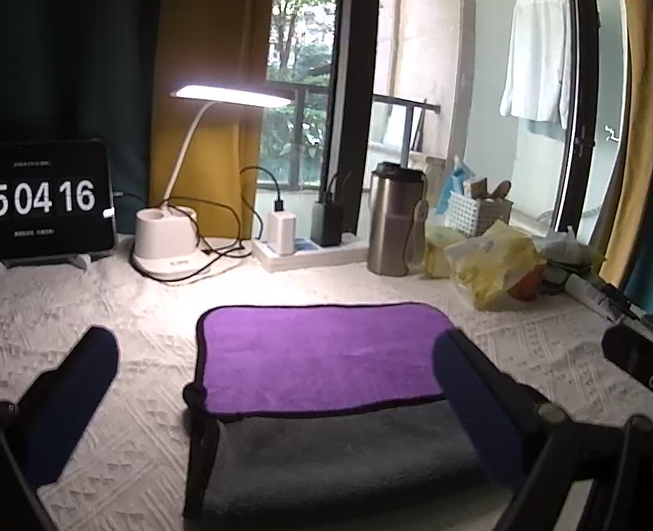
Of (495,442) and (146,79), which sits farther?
(146,79)

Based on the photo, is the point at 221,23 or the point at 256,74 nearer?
the point at 221,23

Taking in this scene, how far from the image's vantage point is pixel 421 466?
224 millimetres

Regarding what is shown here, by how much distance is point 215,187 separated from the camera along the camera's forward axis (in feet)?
1.789

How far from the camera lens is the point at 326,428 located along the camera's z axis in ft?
0.885

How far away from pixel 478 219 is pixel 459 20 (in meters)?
2.115

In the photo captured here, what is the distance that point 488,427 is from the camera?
8.2cm

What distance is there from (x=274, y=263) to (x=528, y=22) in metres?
2.025

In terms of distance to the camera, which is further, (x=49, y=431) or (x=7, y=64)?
(x=7, y=64)

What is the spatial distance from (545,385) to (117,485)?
1.296 ft

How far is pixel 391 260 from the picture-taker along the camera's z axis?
1.891 feet

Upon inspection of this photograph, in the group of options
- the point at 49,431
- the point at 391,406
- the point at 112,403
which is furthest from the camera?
the point at 391,406

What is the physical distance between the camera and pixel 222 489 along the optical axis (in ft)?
0.622

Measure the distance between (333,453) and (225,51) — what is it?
495 millimetres

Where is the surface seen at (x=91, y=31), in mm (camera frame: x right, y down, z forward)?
(-333, -337, 393)

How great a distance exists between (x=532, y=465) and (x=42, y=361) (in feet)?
1.191

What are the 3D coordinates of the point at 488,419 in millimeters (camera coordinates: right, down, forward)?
(41, 38, 83)

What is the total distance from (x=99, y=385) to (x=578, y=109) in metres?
1.308

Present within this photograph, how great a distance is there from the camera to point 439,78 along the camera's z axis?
229.7 centimetres

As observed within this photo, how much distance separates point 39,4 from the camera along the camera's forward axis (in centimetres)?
33.7

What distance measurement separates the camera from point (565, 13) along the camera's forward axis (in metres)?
1.314

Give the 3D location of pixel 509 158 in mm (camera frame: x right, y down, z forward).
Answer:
(1362, -733, 2459)

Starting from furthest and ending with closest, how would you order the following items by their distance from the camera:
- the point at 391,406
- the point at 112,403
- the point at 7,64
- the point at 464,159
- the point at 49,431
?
the point at 464,159 → the point at 7,64 → the point at 391,406 → the point at 112,403 → the point at 49,431
